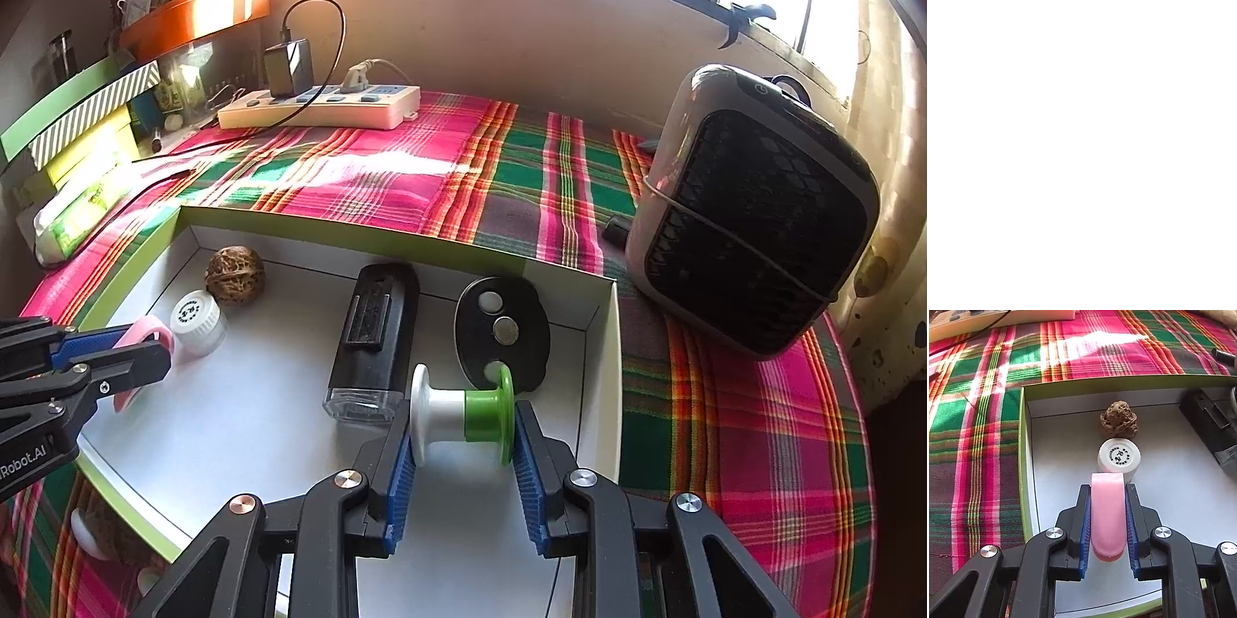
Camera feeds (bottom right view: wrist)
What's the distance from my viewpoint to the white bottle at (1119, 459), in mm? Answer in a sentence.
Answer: The white bottle at (1119, 459) lies at roughly 132 millimetres from the camera.
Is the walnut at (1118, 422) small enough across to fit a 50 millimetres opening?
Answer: yes
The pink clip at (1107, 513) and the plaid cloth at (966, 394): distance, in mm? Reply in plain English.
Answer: Straight-line distance, the pink clip at (1107, 513) to the plaid cloth at (966, 394): 176 millimetres.
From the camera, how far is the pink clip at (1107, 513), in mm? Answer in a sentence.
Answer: Along the camera's viewing axis, the pink clip at (1107, 513) is 103 millimetres out.
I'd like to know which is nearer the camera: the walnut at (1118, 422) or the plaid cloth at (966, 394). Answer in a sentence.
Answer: Depth-wise, of the walnut at (1118, 422) and the plaid cloth at (966, 394), the nearer is the walnut.
